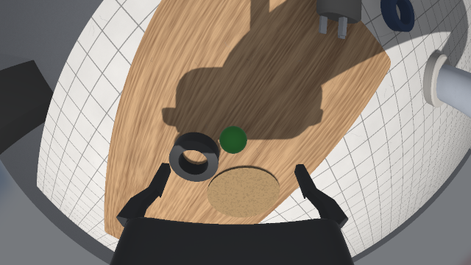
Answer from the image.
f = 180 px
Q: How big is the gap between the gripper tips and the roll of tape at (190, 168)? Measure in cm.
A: 7.0cm.
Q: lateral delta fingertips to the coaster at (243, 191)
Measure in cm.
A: Right 1.3cm.
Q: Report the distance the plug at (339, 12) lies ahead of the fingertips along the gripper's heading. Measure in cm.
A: 2.6cm.
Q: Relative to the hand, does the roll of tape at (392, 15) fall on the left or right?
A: Right.
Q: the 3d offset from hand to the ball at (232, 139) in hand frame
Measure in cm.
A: Right 0.0cm, up 1.3cm, forward 2.5cm.
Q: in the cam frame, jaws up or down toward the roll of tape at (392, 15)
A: Up.
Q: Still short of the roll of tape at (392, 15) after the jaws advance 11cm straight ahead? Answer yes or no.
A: No.
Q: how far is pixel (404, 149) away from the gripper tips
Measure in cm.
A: 30.1cm.
